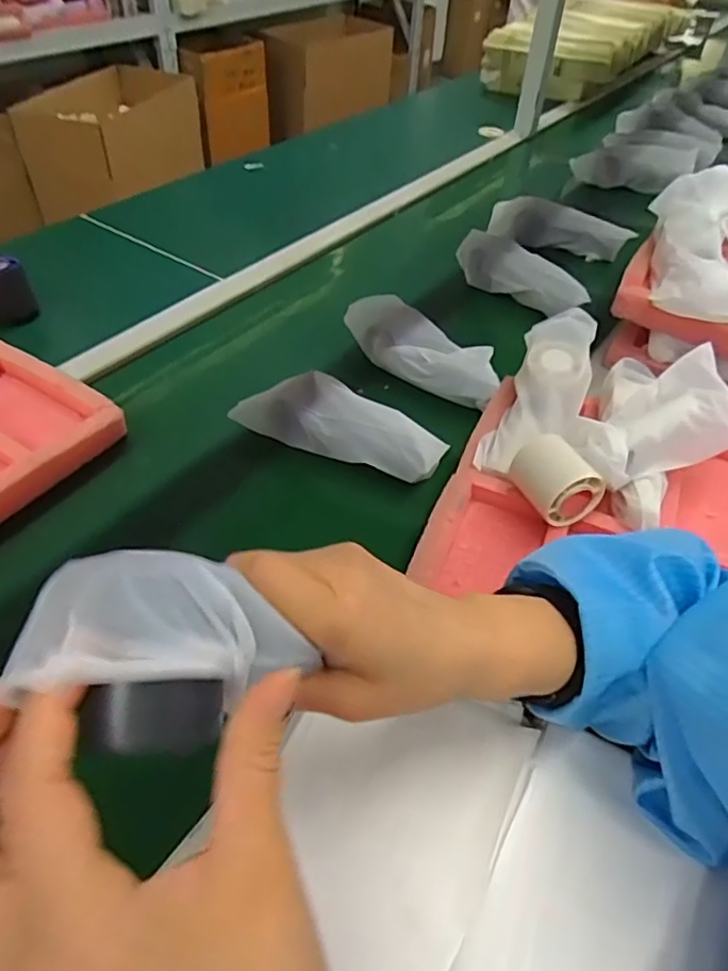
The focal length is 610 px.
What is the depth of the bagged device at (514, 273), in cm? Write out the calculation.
Opposite edges: (458, 250), (589, 302)
Physical size ~ 18.4 cm
Size in the image = sqrt((589 - 458)**2 + (302 - 250)**2) = 141 px
Depth = focal length * physical size / size in the image = 610 * 18.4 / 141 = 79.6 cm
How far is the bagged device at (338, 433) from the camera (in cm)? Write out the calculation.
Opposite edges: (253, 395), (435, 471)
Physical size ~ 18.5 cm
Size in the image = sqrt((435 - 253)**2 + (471 - 395)**2) = 197 px
Depth = focal length * physical size / size in the image = 610 * 18.5 / 197 = 57.3 cm
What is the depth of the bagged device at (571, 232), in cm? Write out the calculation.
Opposite edges: (492, 209), (620, 250)
Physical size ~ 19.6 cm
Size in the image = sqrt((620 - 492)**2 + (250 - 209)**2) = 134 px
Depth = focal length * physical size / size in the image = 610 * 19.6 / 134 = 89.2 cm
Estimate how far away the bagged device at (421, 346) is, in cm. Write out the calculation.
Opposite edges: (346, 310), (496, 391)
Physical size ~ 18.2 cm
Size in the image = sqrt((496 - 346)**2 + (391 - 310)**2) = 170 px
Depth = focal length * physical size / size in the image = 610 * 18.2 / 170 = 65.3 cm
